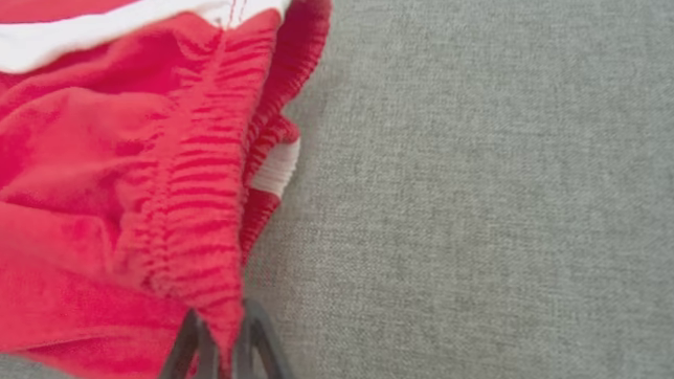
[request] Give an estimate of the distance between the spot at (367, 372) and the spot at (643, 88). I need it in mm. Number only.
[reply] 113
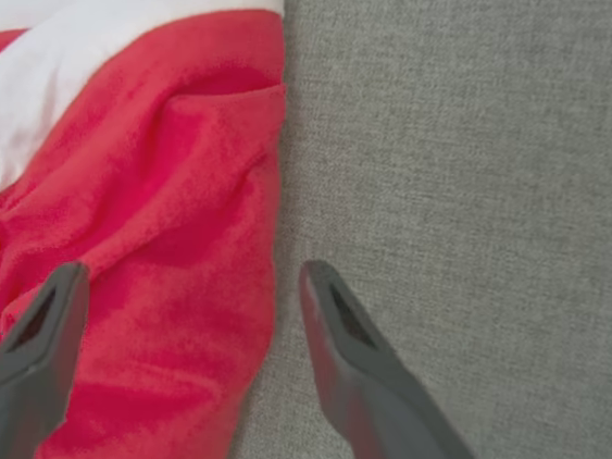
[request] Give an estimate of the distance between the spot at (514, 405) and the garment at (126, 201). I need it in mm. Number only.
[reply] 108
